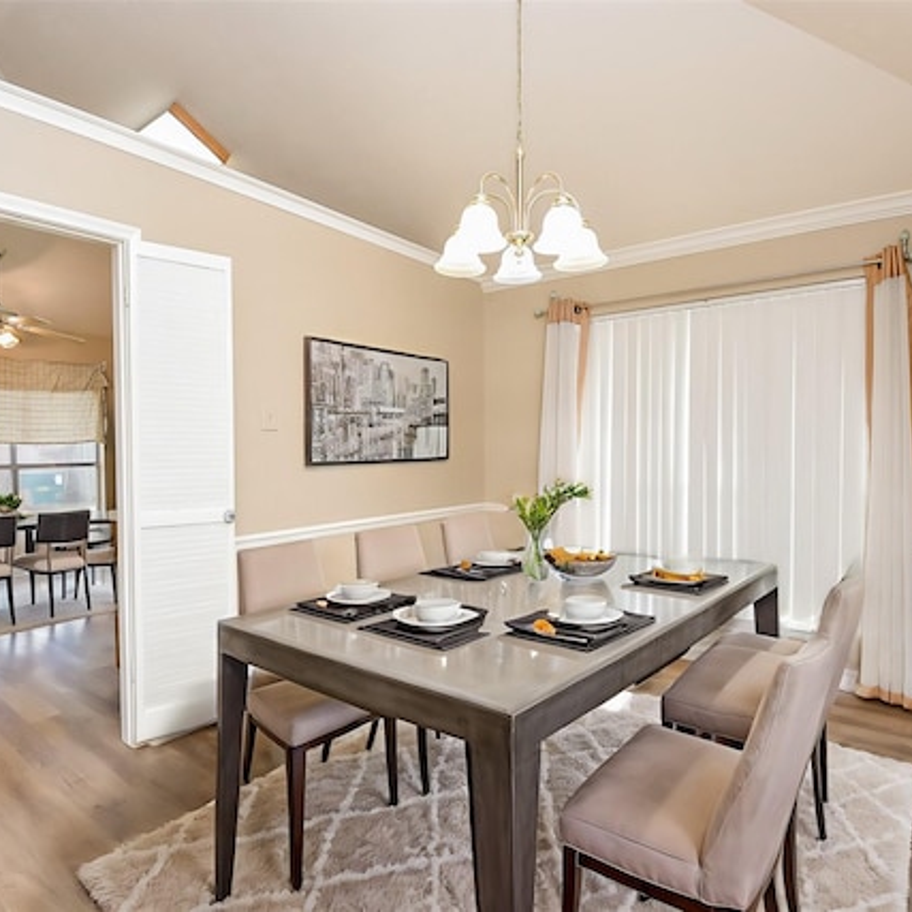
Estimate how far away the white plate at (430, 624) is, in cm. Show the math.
Opposite edges: (391, 617), (479, 616)
Physical size ≈ 25.0 cm
Size in the image = √((479 - 391)² + (617 - 616)²) = 88 px
Focal length ≈ 660 px
Distance = focal length · physical size / size in the image = 660 · 25.0 / 88 = 187.5 cm
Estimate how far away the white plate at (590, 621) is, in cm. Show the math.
Opposite edges: (550, 621), (624, 617)
Physical size ≈ 20.4 cm
Size in the image = √((624 - 550)² + (621 - 617)²) = 74 px
Distance = focal length · physical size / size in the image = 660 · 20.4 / 74 = 181.9 cm
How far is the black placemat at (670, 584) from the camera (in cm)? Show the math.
Opposite edges: (628, 578), (727, 583)
Physical size ≈ 35.6 cm
Size in the image = √((727 - 628)² + (583 - 578)²) = 99 px
Distance = focal length · physical size / size in the image = 660 · 35.6 / 99 = 237.3 cm
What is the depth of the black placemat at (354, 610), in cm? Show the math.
Opposite edges: (292, 610), (414, 603)
Physical size ≈ 38.2 cm
Size in the image = √((414 - 292)² + (610 - 603)²) = 122 px
Distance = focal length · physical size / size in the image = 660 · 38.2 / 122 = 206.7 cm
